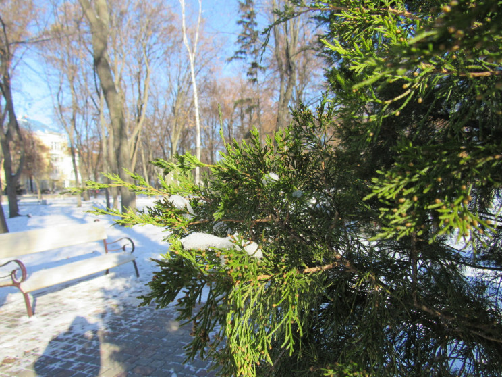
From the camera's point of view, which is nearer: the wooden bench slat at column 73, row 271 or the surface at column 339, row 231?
the surface at column 339, row 231
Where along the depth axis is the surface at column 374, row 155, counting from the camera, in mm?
about 1962 mm
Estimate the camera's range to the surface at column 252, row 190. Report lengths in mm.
about 1698 mm
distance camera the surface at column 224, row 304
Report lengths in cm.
about 155.5 cm
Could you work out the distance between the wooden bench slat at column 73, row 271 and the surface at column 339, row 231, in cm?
about 360.4 cm
